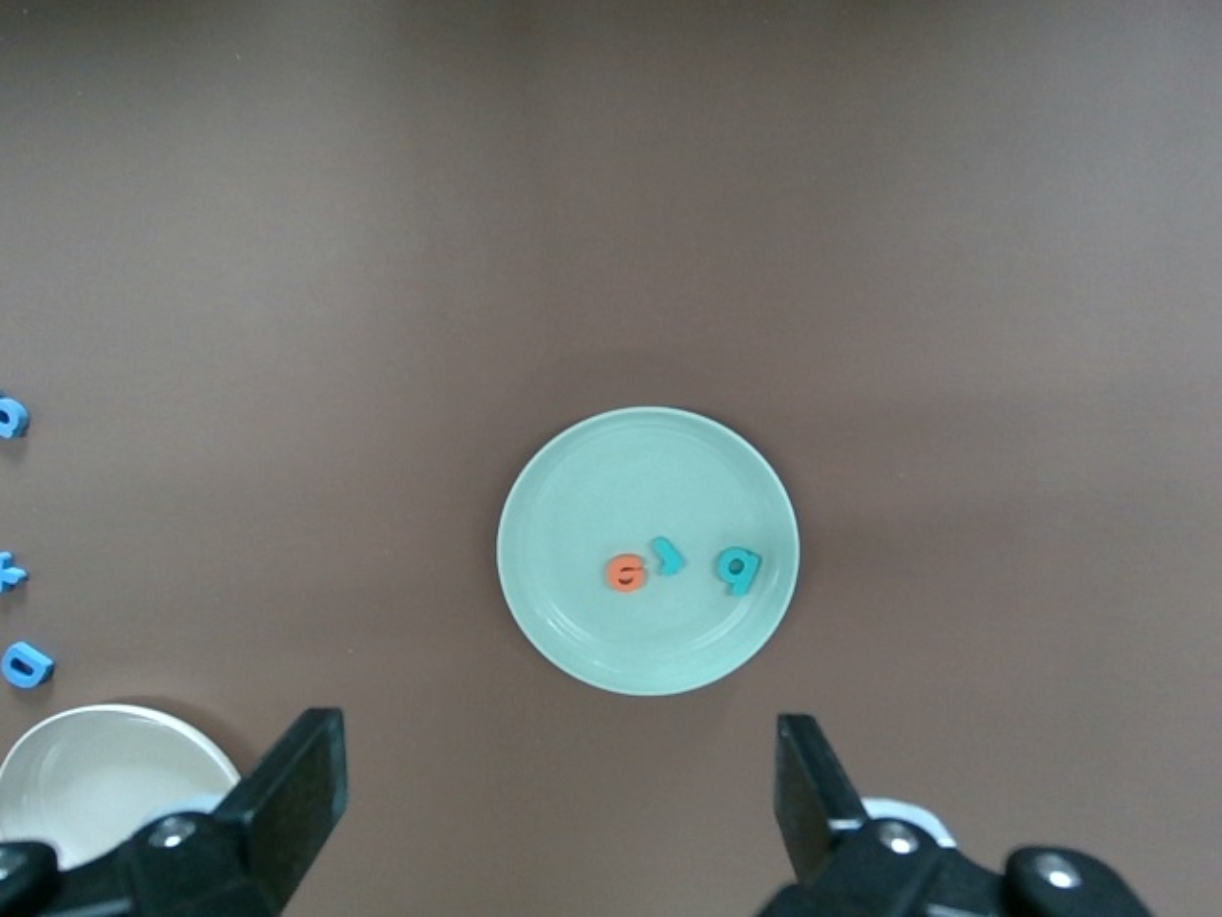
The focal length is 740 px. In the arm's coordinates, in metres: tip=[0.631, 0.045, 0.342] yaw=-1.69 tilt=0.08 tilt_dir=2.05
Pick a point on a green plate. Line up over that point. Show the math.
Green plate: at (634, 476)
Spot straight below the gripper: (628, 469)
Gap right in the picture ≈ 0.005 m
Gap up in the picture ≈ -0.005 m
Picture right, in the arm's axes = (cos(yaw), sin(yaw)) = (cos(-1.69), sin(-1.69)) = (-0.119, -0.993)
Picture up, in the arm's axes = (-sin(yaw), cos(yaw)) = (0.993, -0.119)
Move = gap right × picture right + gap up × picture up = 0.005 × (-0.119, -0.993) + (-0.005) × (0.993, -0.119) = (-0.006, -0.004) m
Target = tip + move = (0.631, 0.045) + (-0.006, -0.004) = (0.625, 0.041) m
Distance to move = √((-0.006)² + (-0.004)²) = 0.007 m
Already lined up (within 0.02 m)? 0.007 < 0.02, so yes
